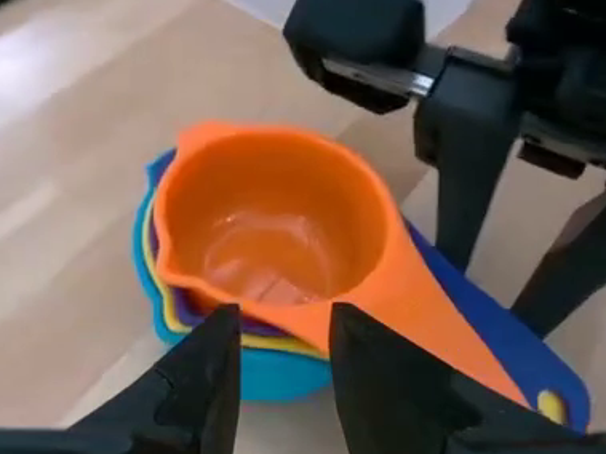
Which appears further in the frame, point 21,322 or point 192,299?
point 21,322

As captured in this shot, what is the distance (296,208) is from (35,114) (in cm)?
16.7

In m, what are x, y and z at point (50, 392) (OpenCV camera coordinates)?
(-0.091, 0.060, 0.175)

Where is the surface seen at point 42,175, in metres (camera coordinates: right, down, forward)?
(-0.126, -0.025, 0.236)

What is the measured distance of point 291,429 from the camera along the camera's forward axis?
18.1 cm

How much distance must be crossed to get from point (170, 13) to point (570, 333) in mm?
286

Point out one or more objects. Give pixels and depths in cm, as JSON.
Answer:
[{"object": "orange cup", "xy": [271, 235], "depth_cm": 18.6}]

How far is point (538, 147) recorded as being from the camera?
0.591ft

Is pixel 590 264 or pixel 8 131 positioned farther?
pixel 8 131

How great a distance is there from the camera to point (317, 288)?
0.178 metres

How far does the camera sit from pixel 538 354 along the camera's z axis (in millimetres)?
152

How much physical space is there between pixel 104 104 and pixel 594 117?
22.4 centimetres

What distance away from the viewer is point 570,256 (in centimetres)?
16.0

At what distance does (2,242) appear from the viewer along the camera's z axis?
21.0 cm

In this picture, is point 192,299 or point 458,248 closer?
point 192,299

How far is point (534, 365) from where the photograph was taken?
0.150m

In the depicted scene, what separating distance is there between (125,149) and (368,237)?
145 mm

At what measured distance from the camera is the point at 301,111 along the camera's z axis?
0.284 metres
